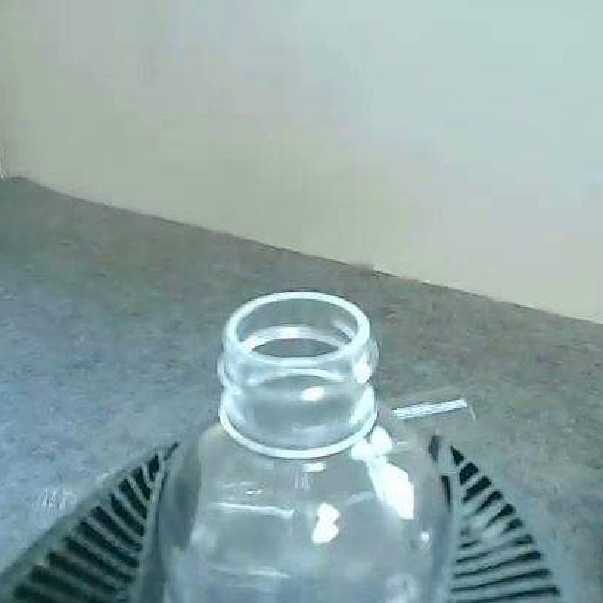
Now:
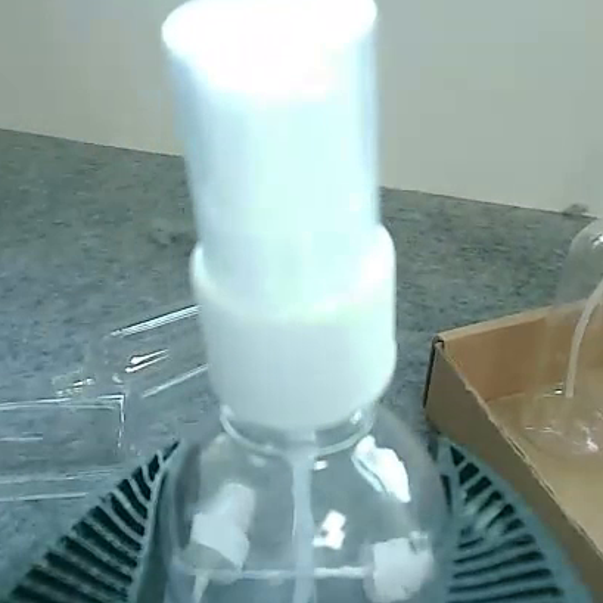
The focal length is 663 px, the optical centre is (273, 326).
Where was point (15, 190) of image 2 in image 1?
[198, 282]
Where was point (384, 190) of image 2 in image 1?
[556, 318]
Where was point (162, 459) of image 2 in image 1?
on the gripper
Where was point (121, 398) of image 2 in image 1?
hidden
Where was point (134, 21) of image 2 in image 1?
[326, 142]
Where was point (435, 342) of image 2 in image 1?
out of view
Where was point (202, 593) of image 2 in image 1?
moved
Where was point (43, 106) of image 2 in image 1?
[230, 210]
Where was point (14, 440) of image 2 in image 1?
hidden
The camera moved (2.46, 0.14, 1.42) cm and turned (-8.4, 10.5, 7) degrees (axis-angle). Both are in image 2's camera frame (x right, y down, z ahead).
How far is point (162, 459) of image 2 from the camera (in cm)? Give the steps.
Same point in image 1: it moves with the camera, so can't triangulate
Depth by eye ≈ 11.9 cm
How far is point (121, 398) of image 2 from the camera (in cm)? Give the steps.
Same point in image 1: hidden, so can't triangulate
Depth by eye ≈ 30.2 cm
